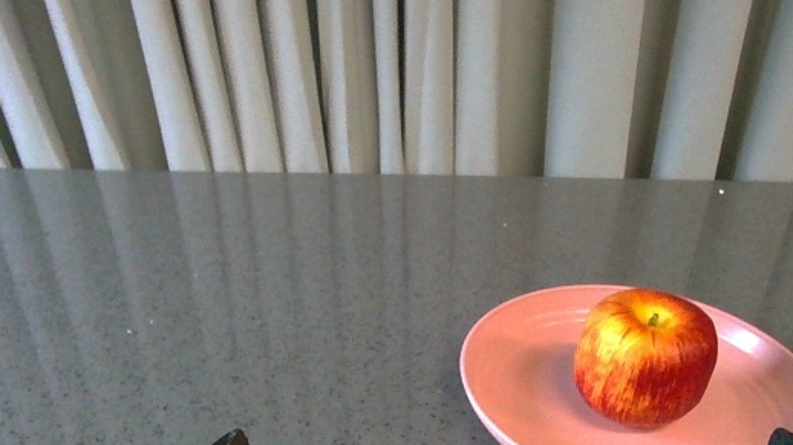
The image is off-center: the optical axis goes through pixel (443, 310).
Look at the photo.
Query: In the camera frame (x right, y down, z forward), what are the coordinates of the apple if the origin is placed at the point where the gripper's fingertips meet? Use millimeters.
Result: [87, 1, 190]
